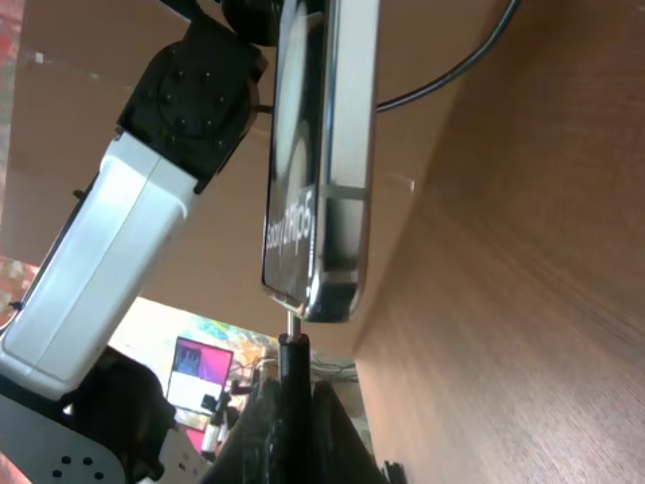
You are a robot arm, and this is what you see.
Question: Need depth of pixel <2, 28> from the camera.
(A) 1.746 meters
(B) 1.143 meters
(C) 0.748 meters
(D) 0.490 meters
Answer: A

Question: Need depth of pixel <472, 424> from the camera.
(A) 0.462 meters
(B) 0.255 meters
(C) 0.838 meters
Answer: A

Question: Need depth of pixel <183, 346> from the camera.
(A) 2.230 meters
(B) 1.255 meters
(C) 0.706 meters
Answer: A

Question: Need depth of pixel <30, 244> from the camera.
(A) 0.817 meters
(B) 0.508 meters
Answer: A

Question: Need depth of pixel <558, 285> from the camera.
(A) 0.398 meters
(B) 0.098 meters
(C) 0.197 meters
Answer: A

